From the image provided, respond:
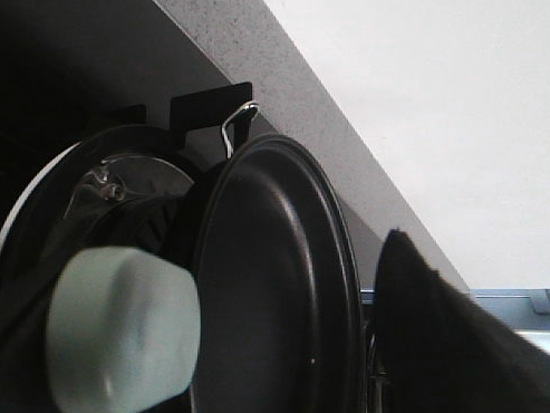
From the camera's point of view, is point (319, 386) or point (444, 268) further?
point (444, 268)

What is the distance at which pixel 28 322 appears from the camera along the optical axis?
0.265 feet

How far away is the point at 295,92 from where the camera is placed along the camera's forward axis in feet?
1.580

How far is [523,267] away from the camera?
1.033m

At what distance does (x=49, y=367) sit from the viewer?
0.289 feet

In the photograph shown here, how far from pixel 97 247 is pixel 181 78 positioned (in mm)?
140

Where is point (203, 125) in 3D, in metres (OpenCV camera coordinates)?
(-0.037, -0.042, 0.278)

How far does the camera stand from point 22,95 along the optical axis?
0.738 ft

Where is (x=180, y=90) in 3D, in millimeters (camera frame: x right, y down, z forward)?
(-57, -70, 325)

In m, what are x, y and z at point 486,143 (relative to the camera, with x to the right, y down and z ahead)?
(0.236, -0.071, 0.621)

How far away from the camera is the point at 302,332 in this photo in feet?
0.986

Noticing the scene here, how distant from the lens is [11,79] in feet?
0.723

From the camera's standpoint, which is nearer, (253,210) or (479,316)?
(479,316)

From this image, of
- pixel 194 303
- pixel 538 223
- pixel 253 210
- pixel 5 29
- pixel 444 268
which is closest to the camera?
pixel 194 303

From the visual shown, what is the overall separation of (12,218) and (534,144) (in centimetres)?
56.2

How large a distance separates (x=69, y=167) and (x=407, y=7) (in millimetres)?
313

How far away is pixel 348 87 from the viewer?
548 mm

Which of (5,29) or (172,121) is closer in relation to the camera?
(5,29)

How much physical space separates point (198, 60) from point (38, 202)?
166mm

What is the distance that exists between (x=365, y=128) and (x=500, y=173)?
0.190 m

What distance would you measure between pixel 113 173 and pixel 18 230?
0.059m

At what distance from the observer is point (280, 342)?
28.5 cm

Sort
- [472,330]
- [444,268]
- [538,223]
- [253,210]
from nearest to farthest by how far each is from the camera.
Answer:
[472,330] → [253,210] → [538,223] → [444,268]
